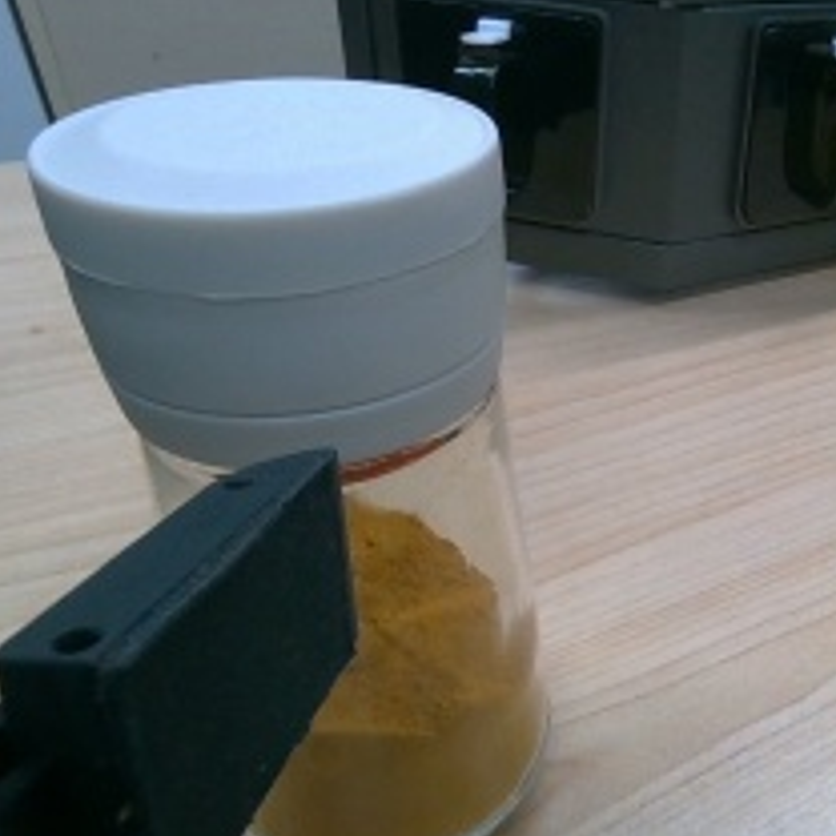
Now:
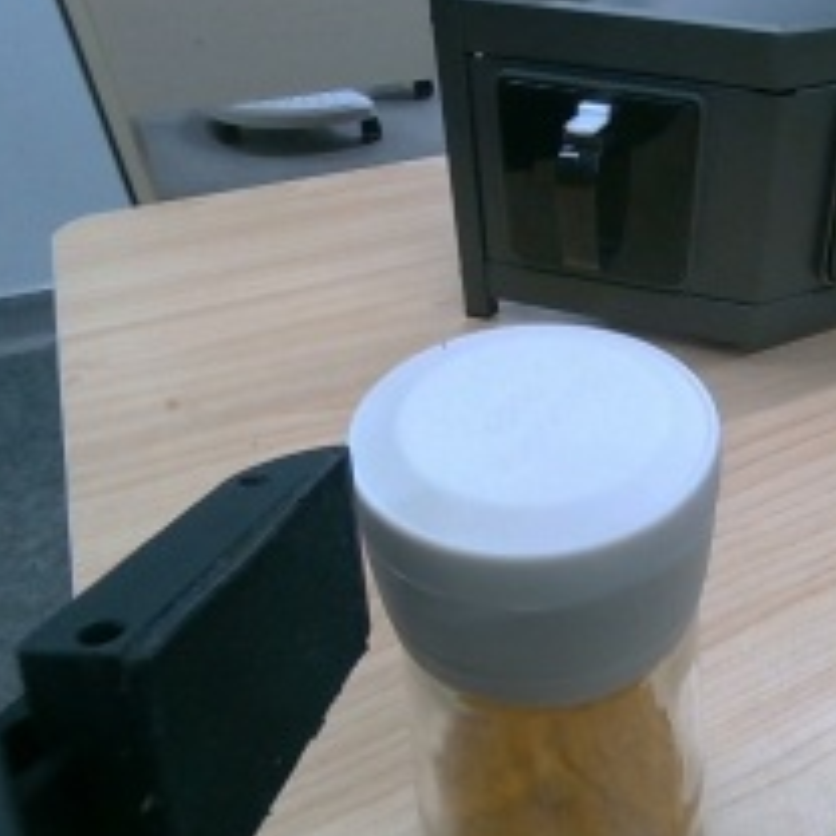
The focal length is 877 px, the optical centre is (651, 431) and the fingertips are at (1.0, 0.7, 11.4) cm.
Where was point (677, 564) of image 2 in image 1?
[450, 259]
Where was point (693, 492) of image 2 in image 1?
[461, 171]
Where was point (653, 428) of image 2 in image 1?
[413, 136]
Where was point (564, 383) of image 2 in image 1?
[325, 112]
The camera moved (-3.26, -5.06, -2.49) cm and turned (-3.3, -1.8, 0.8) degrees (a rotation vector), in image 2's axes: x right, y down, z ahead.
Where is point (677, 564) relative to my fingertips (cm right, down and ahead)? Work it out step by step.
Match in image 1: (450, 259)
Lens distortion: small
Without the rotation = (450, 259) rotated by (3.3, 1.8, -0.8) degrees = (474, 210)
Shift in y = 210 − 564 = -354 px
Pixels from centre = 210 − 431 = -221 px
Depth = (focal length × move down − pixels from centre × move ahead) / shift = (877 × (-5.06) − (-221) × (-2.49)) / (-354) = (-4437.62 − 550.29) / (-354) = -4987.91 / (-354) = 14.1 cm
Right of the camera = (x − centre x) × depth / focal length = (677 − 651) × 14.1 / 877 = 0.4 cm
Down from the camera = (y − centre y) × depth / focal length = (564 − 431) × 14.1 / 877 = 2.1 cm
From the fingertips = (right, down, depth) − fingertips = (0.4, 2.1, 14.1) − (1.0, 0.7, 11.4) = (-0.6, 1.4, 2.7) cm
Between the fingers? no
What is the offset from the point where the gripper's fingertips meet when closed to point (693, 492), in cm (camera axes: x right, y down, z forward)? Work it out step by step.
Match in image 1: (461, 171)
Lens distortion: small
Without the rotation = (461, 171) rotated by (3.3, 1.8, -0.8) degrees = (482, 119)
Shift in y = 119 − 492 = -373 px
Pixels from centre = 119 − 431 = -312 px
Depth = (focal length × move down − pixels from centre × move ahead) / shift = (877 × (-5.06) − (-312) × (-2.49)) / (-373) = (-4437.62 − 776.88) / (-373) = -5214.5 / (-373) = 14.0 cm
Right of the camera = (x − centre x) × depth / focal length = (693 − 651) × 14.0 / 877 = 0.7 cm
Down from the camera = (y − centre y) × depth / focal length = (492 − 431) × 14.0 / 877 = 1.0 cm
From the fingertips = (right, down, depth) − fingertips = (0.7, 1.0, 14.0) − (1.0, 0.7, 11.4) = (-0.3, 0.3, 2.6) cm
Between the fingers? no
